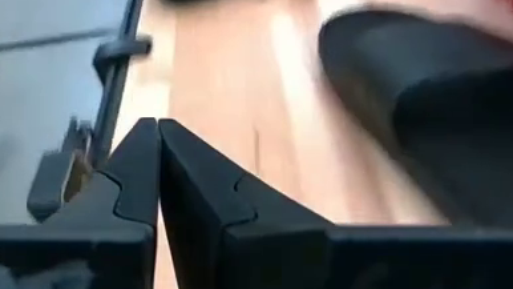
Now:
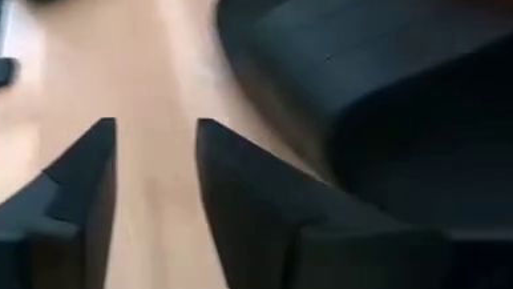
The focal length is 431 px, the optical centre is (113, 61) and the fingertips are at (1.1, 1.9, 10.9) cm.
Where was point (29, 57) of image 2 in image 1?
[163, 39]
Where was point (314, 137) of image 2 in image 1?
[383, 110]
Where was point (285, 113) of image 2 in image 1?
[363, 97]
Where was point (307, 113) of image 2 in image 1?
[380, 97]
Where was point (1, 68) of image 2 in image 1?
[141, 42]
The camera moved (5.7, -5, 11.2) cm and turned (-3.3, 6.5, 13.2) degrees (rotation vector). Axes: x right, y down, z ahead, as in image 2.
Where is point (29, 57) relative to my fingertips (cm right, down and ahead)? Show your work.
In image 1: (163, 39)
Lens distortion: small
Corrected for the turn = (163, 39) rotated by (3.3, -6.5, -13.2) degrees = (105, 9)
Parallax in x = 105 - 29 = 76 px
Pixels from centre = 105 - 113 = -8 px
Depth = (focal length · move right - pixels from centre · move ahead) / parallax = (431 · 5.7 - (-8) · 11.2) / 76 = (2456.7 - (-89.6)) / 76 = 2546.3 / 76 = 33.5 cm
Right of the camera = (x - centre x) · depth / focal length = (29 - 113) · 33.5 / 431 = -6.5 cm
Down from the camera = (y - centre y) · depth / focal length = (57 - 61) · 33.5 / 431 = -0.3 cm
Offset = (right, down, depth) - fingertips = (-6.5, -0.3, 33.5) - (1.1, 1.9, 10.9) = (-7.6, -2.2, 22.6) cm
If I closed now, would that point be between the fingertips? no
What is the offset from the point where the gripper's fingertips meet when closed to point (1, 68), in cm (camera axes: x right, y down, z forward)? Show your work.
In image 1: (141, 42)
Lens distortion: small
Corrected for the turn = (141, 42) rotated by (3.3, -6.5, -13.2) degrees = (85, 17)
Parallax in x = 85 - 1 = 84 px
Pixels from centre = 85 - 113 = -28 px
Depth = (focal length · move right - pixels from centre · move ahead) / parallax = (431 · 5.7 - (-28) · 11.2) / 84 = (2456.7 - (-313.6)) / 84 = 2770.3 / 84 = 33.0 cm
Right of the camera = (x - centre x) · depth / focal length = (1 - 113) · 33.0 / 431 = -8.6 cm
Down from the camera = (y - centre y) · depth / focal length = (68 - 61) · 33.0 / 431 = 0.5 cm
Offset = (right, down, depth) - fingertips = (-8.6, 0.5, 33.0) - (1.1, 1.9, 10.9) = (-9.7, -1.4, 22.1) cm
If I closed now, would that point be between the fingertips? no
